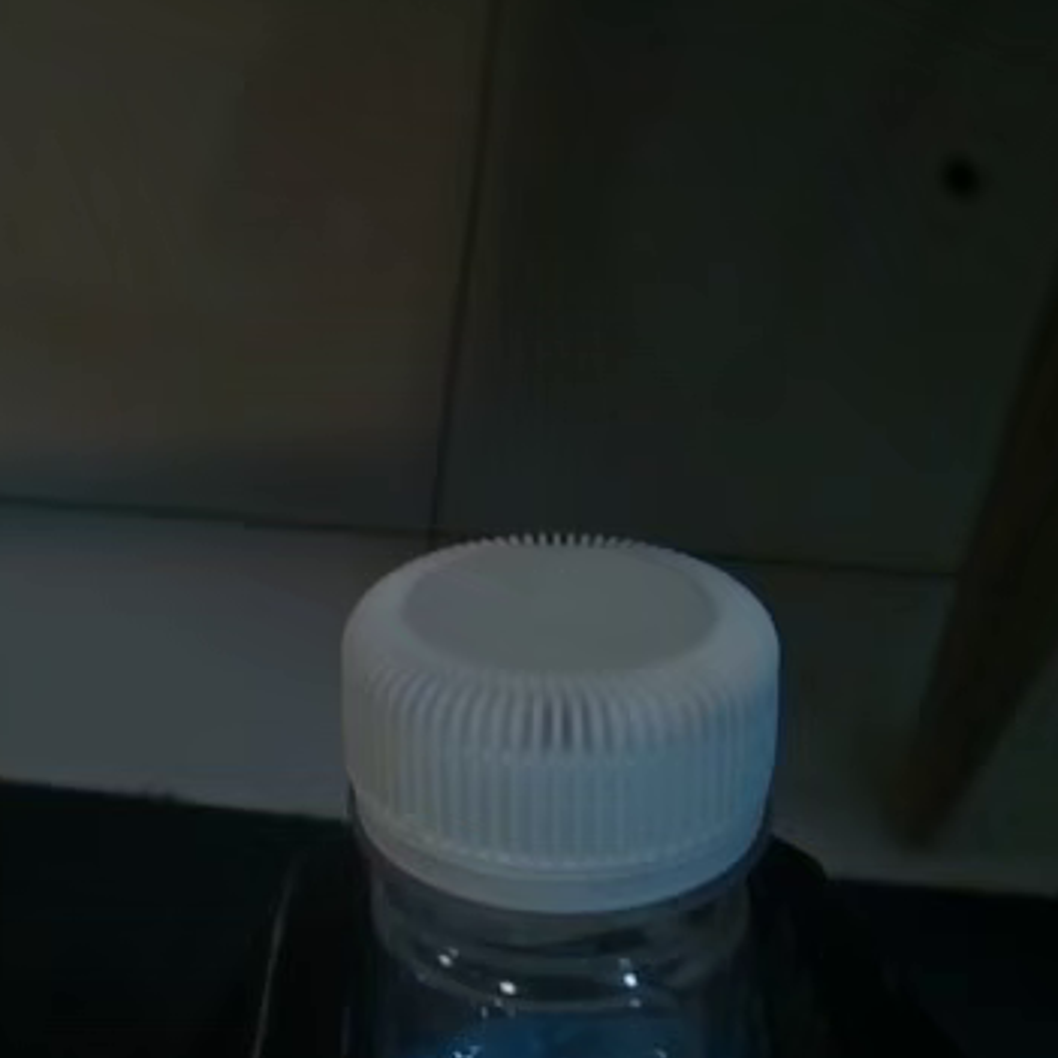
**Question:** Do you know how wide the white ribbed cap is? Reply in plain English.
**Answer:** The physical width of the white ribbed cap comes out to 0.026 m.

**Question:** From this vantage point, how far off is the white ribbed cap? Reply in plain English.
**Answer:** In this image, the depth of the white ribbed cap is roughly 0.068 m.

